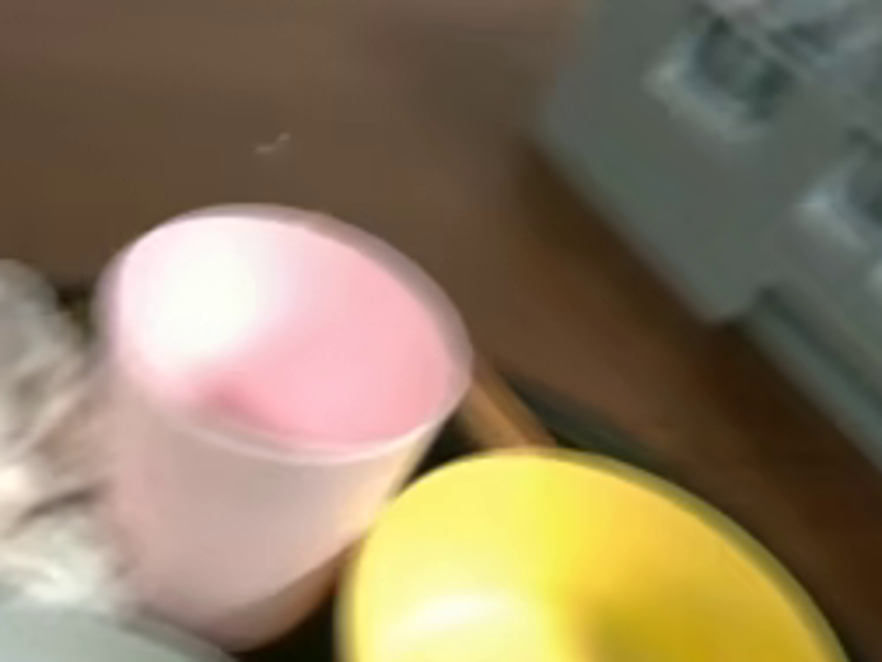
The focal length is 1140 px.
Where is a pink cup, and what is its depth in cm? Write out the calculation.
Pixel: (285, 338)
Edge pixels: (131, 552), (357, 231)
Apparent size = √((357 - 131)² + (552 - 231)²) = 393 px
Physical size ≈ 9.1 cm
Depth = focal length · physical size / apparent size = 1140 · 9.1 / 393 = 26.4 cm
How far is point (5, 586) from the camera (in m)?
0.245
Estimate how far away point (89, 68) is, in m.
0.475
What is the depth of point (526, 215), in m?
0.493
